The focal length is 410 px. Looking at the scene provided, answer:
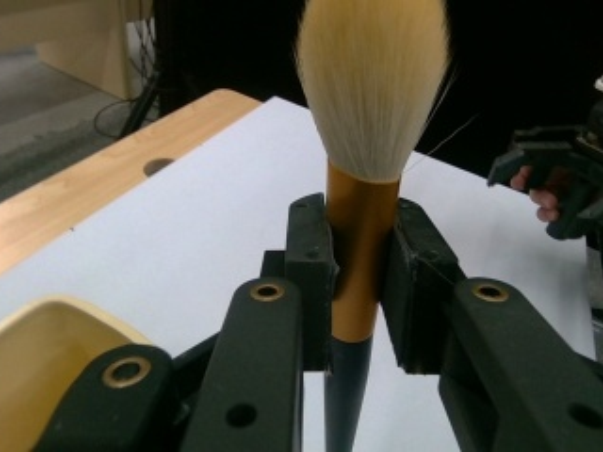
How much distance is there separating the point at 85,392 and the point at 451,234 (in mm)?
478

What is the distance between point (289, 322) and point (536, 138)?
15.00 inches

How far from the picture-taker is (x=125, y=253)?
385mm

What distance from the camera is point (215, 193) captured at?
471 millimetres

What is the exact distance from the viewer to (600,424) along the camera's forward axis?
48mm

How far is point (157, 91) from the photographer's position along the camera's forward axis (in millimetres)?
1550

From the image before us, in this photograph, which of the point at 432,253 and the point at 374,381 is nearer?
the point at 432,253

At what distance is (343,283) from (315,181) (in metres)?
0.42

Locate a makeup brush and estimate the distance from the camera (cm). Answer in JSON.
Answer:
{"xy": [362, 189], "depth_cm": 8.7}

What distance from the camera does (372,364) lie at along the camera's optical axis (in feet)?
1.12

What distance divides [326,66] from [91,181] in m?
0.48

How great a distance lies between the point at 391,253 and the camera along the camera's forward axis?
0.314 feet

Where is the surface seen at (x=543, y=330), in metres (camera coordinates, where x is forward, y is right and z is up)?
(0.063, 0.038, -0.016)

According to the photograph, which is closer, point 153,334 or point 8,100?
point 153,334

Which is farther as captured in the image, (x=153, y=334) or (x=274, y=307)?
(x=153, y=334)

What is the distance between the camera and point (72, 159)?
156.0 cm

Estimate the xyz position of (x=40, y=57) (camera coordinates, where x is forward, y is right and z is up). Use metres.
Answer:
(2.072, -1.310, 0.848)

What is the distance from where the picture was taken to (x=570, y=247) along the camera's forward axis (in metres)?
0.51
